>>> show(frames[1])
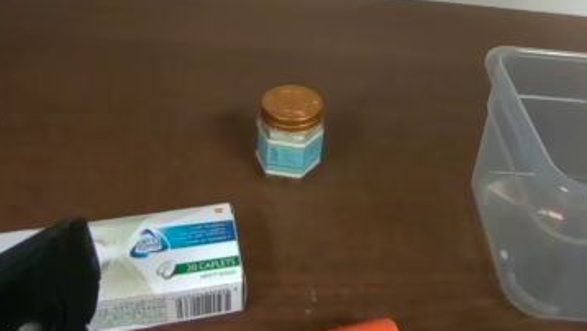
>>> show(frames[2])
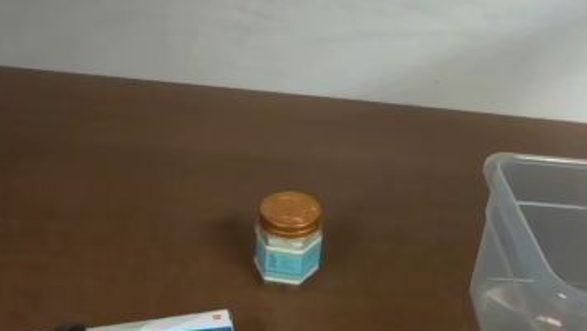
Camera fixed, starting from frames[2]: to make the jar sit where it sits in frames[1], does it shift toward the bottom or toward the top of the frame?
toward the top
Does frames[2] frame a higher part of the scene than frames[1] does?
yes
